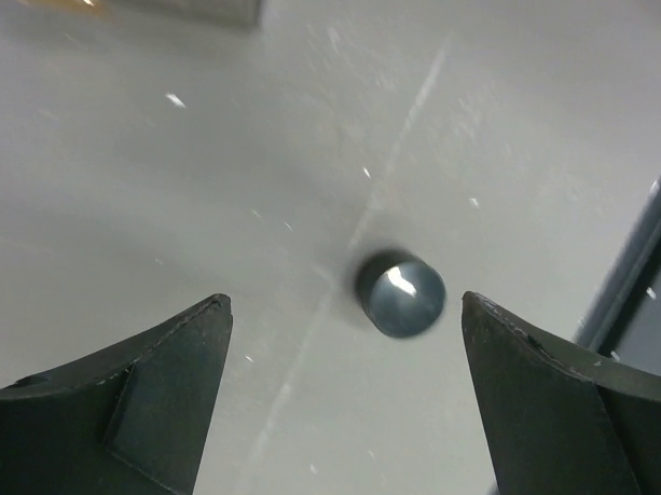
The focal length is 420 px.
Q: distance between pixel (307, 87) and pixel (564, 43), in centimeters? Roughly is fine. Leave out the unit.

16

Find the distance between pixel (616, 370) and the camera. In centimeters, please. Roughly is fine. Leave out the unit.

8

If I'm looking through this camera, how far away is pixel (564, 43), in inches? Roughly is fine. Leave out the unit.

10

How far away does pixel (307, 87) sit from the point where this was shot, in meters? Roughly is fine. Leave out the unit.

0.23

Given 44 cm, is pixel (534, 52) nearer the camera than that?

yes

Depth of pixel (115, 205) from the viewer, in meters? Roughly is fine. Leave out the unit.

0.22

